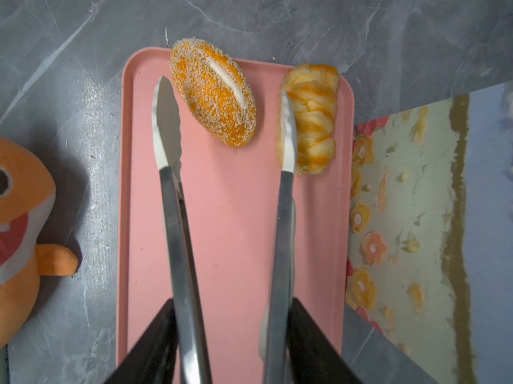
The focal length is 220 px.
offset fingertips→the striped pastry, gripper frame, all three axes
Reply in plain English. From the current fingertip position, the striped pastry is reached by moving 3.4 inches to the right, 1.8 inches up and 6.5 inches forward.
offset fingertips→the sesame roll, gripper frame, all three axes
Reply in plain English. From the current fingertip position, the sesame roll is reached by moving 0.5 inches to the left, 2.7 inches up and 5.8 inches forward.
